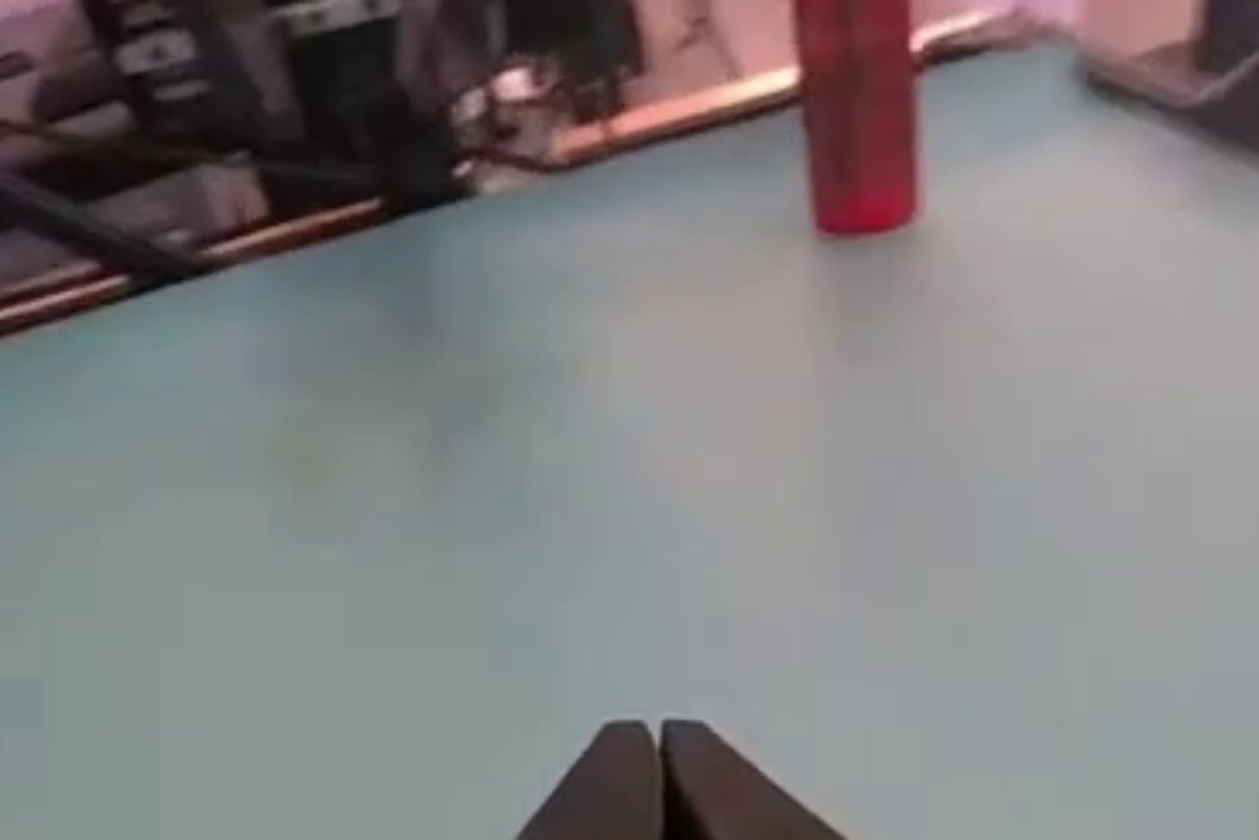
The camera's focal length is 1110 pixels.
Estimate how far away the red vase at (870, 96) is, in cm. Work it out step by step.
Real size ≈ 5.0 cm
Edges: (802, 100), (915, 94)
Size in pixels = √((915 - 802)² + (100 - 94)²) = 113 px
Distance = focal length · real size / size in pixels = 1110 · 5.0 / 113 = 49.1 cm
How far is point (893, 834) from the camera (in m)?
0.27
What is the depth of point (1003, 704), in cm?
29.2
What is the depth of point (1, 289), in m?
0.69
